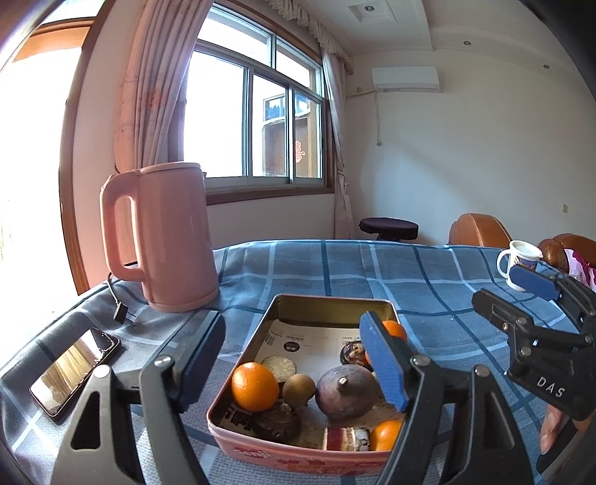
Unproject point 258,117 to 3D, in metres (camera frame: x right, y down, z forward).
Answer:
(-0.246, -1.026, 1.467)

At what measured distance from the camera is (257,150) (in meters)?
1.55

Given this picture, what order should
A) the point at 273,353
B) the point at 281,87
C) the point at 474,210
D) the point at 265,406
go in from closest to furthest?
the point at 265,406 → the point at 273,353 → the point at 281,87 → the point at 474,210

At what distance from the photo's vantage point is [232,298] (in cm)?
36.3

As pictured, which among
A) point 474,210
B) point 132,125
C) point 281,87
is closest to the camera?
point 132,125

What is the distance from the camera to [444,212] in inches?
80.54

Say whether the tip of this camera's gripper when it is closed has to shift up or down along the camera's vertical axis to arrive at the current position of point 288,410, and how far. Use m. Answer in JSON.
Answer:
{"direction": "down", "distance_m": 0.083}

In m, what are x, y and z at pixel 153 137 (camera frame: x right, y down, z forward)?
(-0.568, -0.487, 0.721)

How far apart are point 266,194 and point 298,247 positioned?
46.26 inches

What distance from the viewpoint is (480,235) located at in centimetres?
103.7

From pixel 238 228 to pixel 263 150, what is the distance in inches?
26.82

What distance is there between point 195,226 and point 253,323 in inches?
6.86

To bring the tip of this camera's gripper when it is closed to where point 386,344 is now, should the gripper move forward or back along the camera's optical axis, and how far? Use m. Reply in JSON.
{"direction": "back", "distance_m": 0.044}

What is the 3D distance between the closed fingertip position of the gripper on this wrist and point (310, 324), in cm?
17.3

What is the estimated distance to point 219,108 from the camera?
1.17 m

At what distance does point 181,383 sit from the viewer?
6.4 centimetres

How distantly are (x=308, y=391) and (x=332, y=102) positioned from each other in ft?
8.24

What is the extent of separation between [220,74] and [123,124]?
0.82 metres

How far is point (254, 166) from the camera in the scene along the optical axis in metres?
1.55

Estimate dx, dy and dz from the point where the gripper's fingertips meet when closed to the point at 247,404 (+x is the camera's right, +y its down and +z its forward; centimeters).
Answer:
(-3.1, 7.1, 0.4)

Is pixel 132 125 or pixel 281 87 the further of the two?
pixel 281 87

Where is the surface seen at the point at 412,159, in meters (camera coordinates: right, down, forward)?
(1.337, -1.051, 2.095)

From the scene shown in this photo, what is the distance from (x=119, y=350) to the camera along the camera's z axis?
21.3 cm

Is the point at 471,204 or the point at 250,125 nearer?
the point at 250,125

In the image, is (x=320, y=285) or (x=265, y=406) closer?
(x=265, y=406)

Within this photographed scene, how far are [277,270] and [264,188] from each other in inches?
48.83

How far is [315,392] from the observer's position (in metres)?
0.16
